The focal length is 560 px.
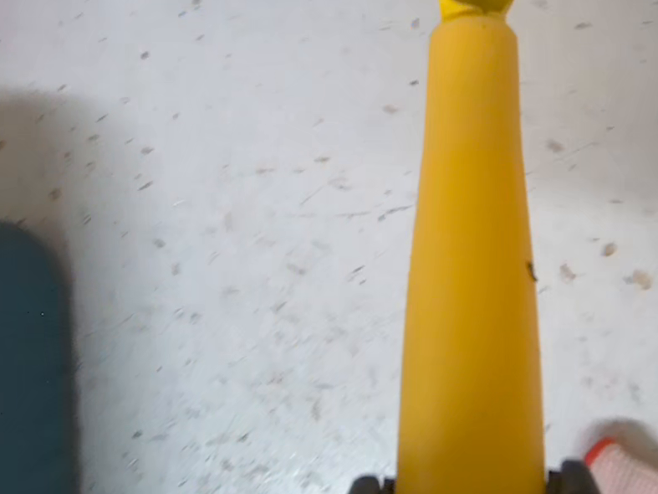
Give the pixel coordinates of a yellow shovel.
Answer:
(470, 218)

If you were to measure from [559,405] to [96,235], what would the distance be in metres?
0.22

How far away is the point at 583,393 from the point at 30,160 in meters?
0.28

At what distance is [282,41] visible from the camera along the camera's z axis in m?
0.25

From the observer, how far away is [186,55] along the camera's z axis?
27.0 centimetres

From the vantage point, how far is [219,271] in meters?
0.26

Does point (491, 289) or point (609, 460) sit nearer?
point (491, 289)

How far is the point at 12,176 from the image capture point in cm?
31.7

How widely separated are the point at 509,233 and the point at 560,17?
0.451 ft

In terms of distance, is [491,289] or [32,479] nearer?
[491,289]

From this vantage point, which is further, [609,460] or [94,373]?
[94,373]

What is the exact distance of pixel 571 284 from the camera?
191 mm

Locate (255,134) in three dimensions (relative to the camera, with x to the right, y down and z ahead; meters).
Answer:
(-0.029, -0.046, 0.253)

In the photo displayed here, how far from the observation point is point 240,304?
25.5 centimetres

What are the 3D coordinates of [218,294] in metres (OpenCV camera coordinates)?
(-0.043, 0.017, 0.260)

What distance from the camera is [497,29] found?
105 mm

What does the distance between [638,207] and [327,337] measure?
12.9cm

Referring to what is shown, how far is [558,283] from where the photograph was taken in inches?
7.59
